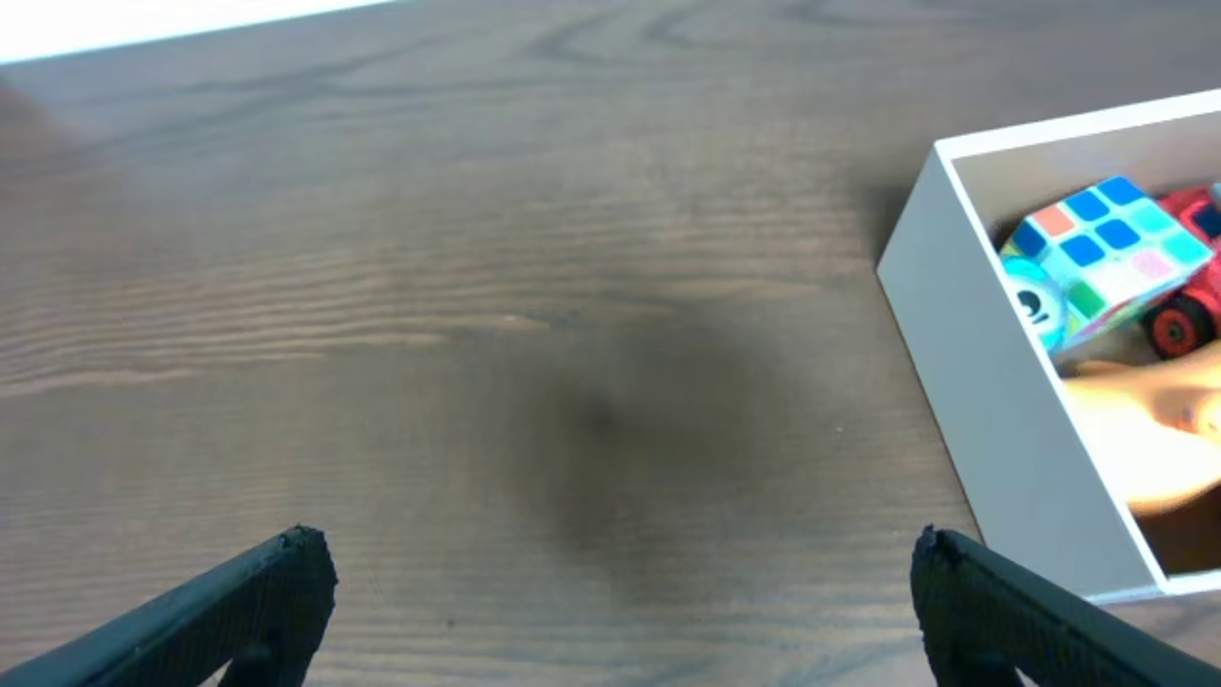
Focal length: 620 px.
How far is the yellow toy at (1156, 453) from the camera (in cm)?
23.9
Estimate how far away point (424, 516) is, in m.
0.320
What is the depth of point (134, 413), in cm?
36.8
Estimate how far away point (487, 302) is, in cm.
37.6
